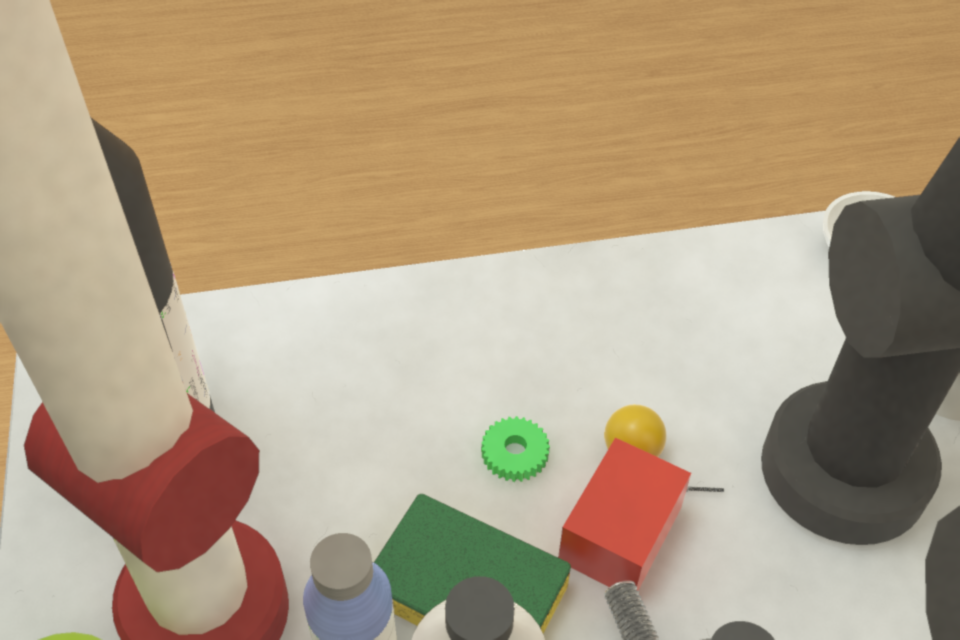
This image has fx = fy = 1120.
So which is further, the sponge at (461, 552) or pixel (852, 199)?
=> Pixel (852, 199) sits farther back.
The ball at (637, 428) — depth?
=> About 701 millimeters.
How far is pixel (193, 18) from where the picture was taken?
=> It's roughly 2277 millimeters from the lens.
Camera-to-block at (623, 515) range?
=> Around 657 millimeters.
Can you tell me whether the bottle at (347, 592) or pixel (223, 383) is closer to the camera?
=> Pretty sure it's the bottle at (347, 592).
In three-dimensional space, how far apart are the sponge at (461, 552) and pixel (193, 18)?
=> Around 1874 millimeters.
How far back from the lens is pixel (710, 290)?
=> It's 825 millimeters away.
